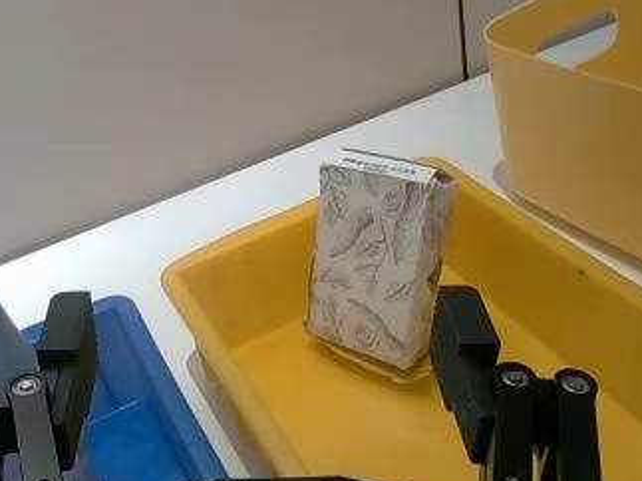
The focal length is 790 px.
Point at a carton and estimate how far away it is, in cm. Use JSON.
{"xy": [382, 267], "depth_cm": 39.8}
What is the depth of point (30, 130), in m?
0.543
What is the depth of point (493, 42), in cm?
46.6
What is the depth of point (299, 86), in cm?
63.3
